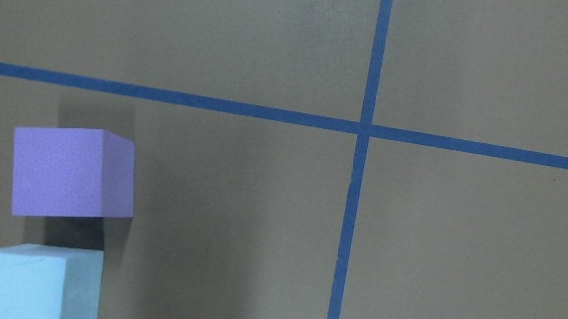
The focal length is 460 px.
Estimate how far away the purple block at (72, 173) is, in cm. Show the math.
Actual size ~ 6.0 cm
Opposite edges: (72, 215), (74, 128)
Apparent size = sqrt((74 - 72)**2 + (215 - 128)**2) = 87 px
Depth = focal length * actual size / apparent size = 460 * 6.0 / 87 = 31.7 cm
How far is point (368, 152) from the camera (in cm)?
38.5
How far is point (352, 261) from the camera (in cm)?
38.4
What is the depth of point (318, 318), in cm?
38.3
